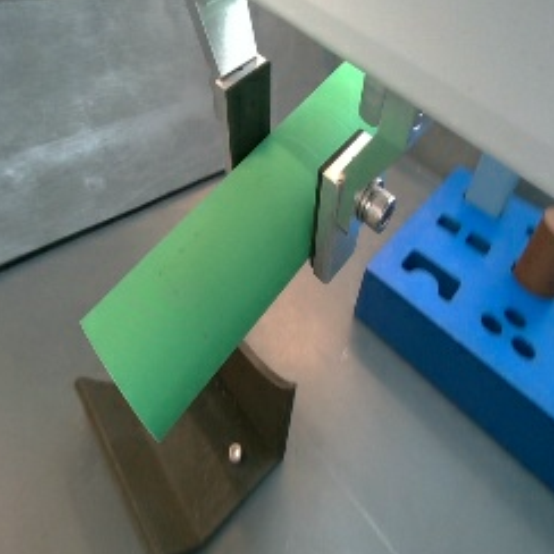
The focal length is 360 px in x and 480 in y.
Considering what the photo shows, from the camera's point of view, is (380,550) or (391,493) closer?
(380,550)

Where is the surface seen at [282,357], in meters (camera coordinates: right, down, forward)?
(0.005, 0.056, 0.329)

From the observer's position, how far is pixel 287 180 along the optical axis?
0.419 ft

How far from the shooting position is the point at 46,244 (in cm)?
37.5

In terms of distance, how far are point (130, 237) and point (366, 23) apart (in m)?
0.378

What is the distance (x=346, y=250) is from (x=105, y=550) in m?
0.219

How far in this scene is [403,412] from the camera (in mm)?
309

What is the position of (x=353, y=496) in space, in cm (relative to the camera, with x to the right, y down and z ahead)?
(5.7, 12.3, 26.4)

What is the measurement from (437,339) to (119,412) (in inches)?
10.39

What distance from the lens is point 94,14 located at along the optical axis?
42.2 cm

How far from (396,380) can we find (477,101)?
0.290 metres

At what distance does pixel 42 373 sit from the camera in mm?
295

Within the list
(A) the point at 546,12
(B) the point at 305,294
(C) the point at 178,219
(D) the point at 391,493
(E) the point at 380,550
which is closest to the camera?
(A) the point at 546,12

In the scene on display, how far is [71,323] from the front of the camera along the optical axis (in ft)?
1.074

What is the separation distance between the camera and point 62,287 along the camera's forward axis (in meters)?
0.351

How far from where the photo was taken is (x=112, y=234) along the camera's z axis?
15.83 inches

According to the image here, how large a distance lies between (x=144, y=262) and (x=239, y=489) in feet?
0.589

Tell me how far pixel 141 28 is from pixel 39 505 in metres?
0.417

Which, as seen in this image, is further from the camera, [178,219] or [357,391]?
[178,219]

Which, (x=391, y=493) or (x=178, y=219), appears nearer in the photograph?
(x=391, y=493)

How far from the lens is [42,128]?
380 millimetres

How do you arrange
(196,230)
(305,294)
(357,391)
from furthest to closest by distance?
(305,294)
(357,391)
(196,230)

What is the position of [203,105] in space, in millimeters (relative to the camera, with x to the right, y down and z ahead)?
(-101, -176, 484)
